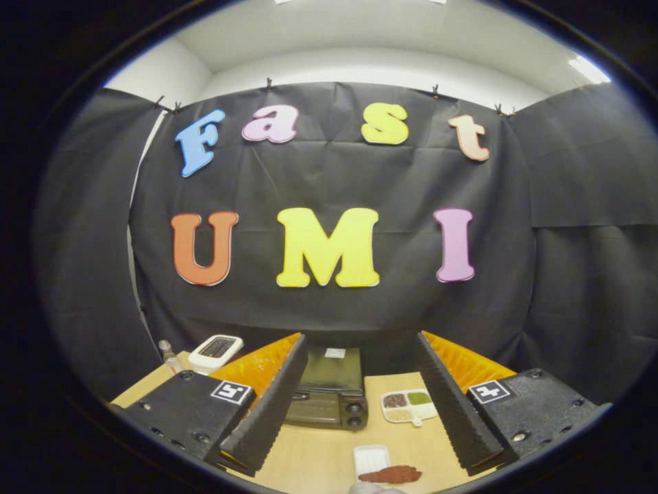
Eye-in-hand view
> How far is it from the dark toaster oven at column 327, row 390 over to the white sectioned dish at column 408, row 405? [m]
0.296 m
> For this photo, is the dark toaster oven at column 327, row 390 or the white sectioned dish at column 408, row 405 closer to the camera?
The dark toaster oven
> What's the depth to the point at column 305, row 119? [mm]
741 mm
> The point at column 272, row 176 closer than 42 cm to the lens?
Nope
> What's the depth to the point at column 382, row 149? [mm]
733 mm
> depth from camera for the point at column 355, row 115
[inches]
28.6 in
